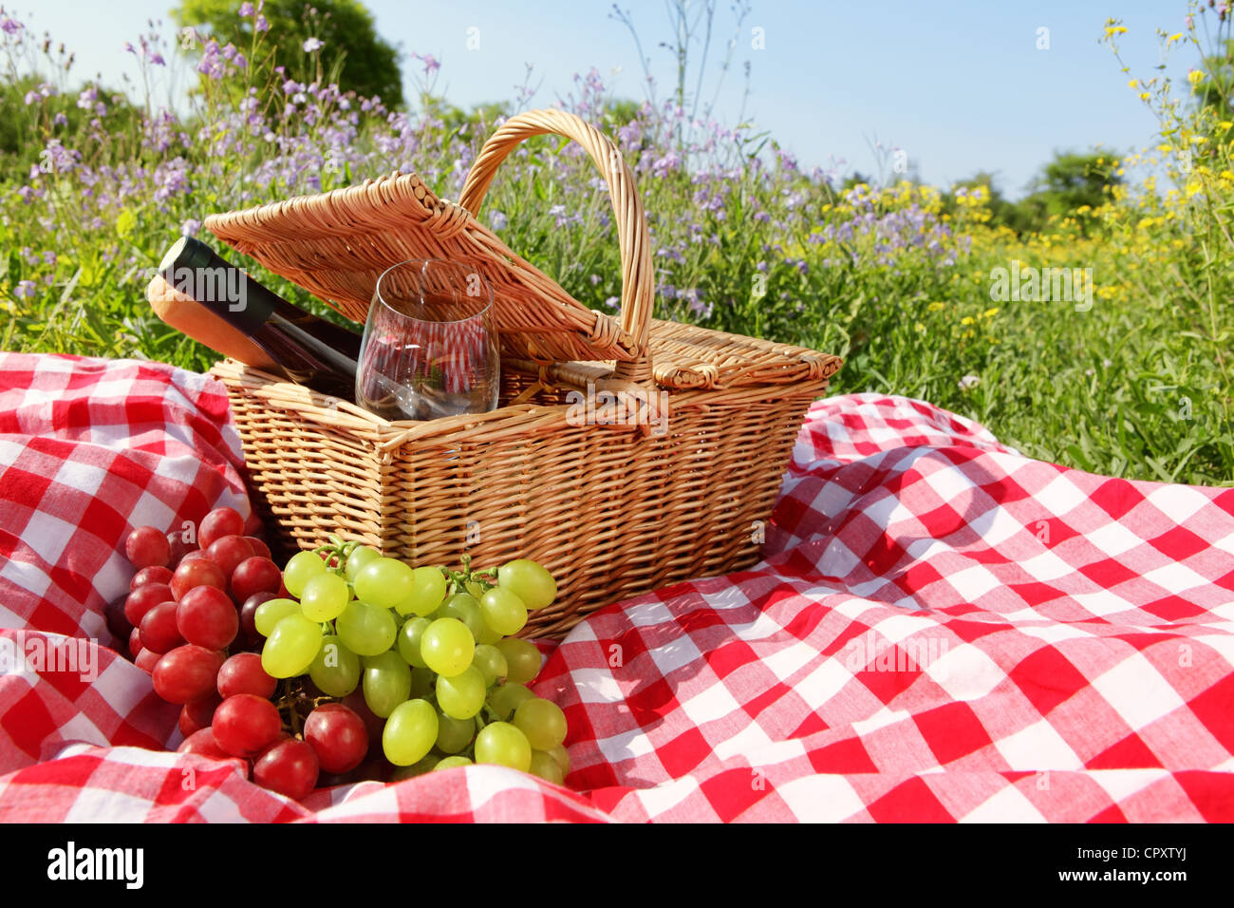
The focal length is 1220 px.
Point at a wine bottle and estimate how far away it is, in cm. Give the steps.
Location: (267, 319)
Edge pixels: (168, 250), (353, 381)
Apparent span = sqrt((353 - 168)^2 + (381 - 250)^2) = 227 px
Real span: about 15.5 cm
Depth = focal length * real span / apparent span = 1220 * 15.5 / 227 = 83.3 cm
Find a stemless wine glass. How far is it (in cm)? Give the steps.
Location: (430, 344)
Edge pixels: (416, 419), (443, 261)
Apparent span = sqrt((443 - 416)^2 + (419 - 261)^2) = 160 px
Real span: about 9.9 cm
Depth = focal length * real span / apparent span = 1220 * 9.9 / 160 = 75.5 cm
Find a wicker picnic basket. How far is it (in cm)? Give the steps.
Location: (535, 431)
Edge pixels: (205, 224), (777, 485)
Apparent span = sqrt((777 - 205)^2 + (485 - 224)^2) = 629 px
Real span: about 42.2 cm
Depth = focal length * real span / apparent span = 1220 * 42.2 / 629 = 81.9 cm
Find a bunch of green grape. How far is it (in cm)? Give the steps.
Location: (422, 655)
Edge pixels: (284, 583), (566, 727)
Apparent span = sqrt((566 - 284)^2 + (727 - 583)^2) = 317 px
Real span: about 17.6 cm
Depth = focal length * real span / apparent span = 1220 * 17.6 / 317 = 67.7 cm
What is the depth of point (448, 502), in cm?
74.6
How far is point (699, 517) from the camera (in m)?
0.915
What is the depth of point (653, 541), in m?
0.895
